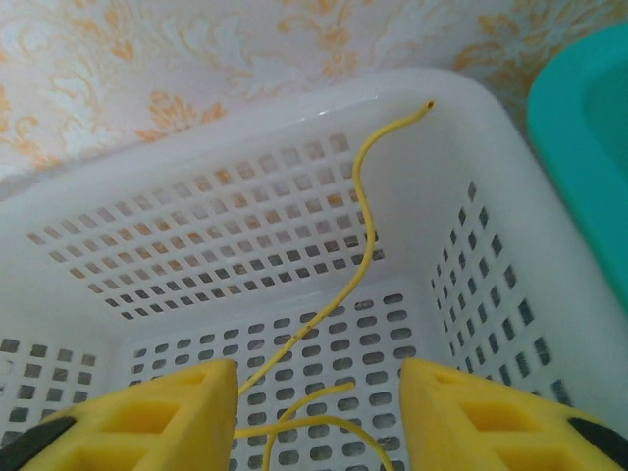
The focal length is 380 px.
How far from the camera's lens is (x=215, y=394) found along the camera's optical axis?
7.6 centimetres

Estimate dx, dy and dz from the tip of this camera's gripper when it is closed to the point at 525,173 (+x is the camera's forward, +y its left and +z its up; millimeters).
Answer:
(10, -56, 51)

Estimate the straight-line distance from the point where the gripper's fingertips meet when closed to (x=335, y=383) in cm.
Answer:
10.4

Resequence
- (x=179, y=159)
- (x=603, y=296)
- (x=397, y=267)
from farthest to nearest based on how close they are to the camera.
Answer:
(x=397, y=267)
(x=179, y=159)
(x=603, y=296)

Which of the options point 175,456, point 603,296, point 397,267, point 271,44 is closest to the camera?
point 175,456

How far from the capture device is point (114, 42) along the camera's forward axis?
0.436ft

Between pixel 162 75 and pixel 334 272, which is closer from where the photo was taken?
pixel 162 75

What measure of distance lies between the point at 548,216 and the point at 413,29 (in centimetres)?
8.3

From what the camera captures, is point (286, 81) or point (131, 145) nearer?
point (286, 81)

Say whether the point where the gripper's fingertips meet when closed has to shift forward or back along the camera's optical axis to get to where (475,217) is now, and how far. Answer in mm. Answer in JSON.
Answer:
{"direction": "forward", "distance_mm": 27}

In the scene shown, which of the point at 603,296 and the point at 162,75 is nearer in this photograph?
the point at 603,296

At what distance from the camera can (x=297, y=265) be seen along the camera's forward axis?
20.8cm

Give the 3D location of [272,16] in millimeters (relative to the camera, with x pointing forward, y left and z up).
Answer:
(129, 15, 73)

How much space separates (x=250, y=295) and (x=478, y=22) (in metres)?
0.17

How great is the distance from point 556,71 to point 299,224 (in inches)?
4.65

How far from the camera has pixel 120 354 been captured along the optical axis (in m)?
0.23

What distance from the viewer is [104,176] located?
167 millimetres

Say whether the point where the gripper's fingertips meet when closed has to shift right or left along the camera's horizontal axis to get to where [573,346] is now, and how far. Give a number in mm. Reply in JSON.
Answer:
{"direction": "right", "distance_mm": 55}

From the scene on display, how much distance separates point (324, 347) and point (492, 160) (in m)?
0.13

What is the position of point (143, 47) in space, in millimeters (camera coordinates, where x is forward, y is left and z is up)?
(135, 62, 66)

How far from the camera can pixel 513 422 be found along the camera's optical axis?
6.9 centimetres

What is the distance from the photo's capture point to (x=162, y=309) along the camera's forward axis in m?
0.23

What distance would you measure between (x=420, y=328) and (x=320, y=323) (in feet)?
0.17

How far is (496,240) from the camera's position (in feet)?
0.37

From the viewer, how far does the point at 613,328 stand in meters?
0.08

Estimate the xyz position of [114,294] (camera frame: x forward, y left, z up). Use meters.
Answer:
(0.219, 0.117, -0.036)
